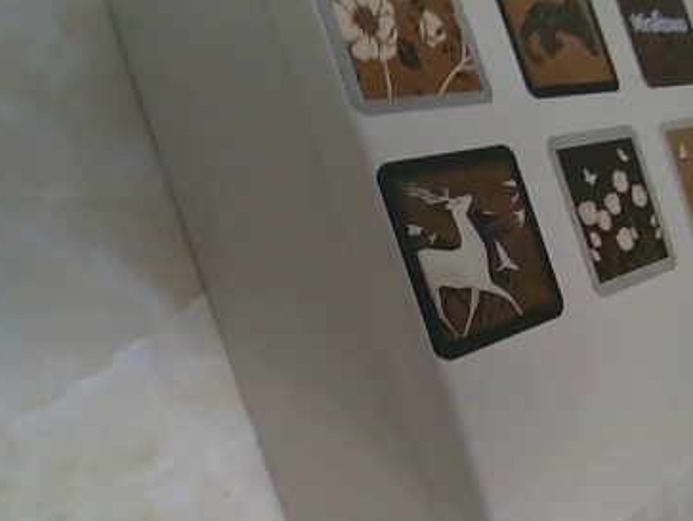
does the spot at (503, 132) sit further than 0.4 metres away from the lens no
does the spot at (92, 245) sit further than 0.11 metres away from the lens yes
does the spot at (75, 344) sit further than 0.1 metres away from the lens yes
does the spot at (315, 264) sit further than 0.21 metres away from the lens no
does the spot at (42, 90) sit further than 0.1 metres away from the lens yes
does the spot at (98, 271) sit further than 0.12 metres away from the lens yes
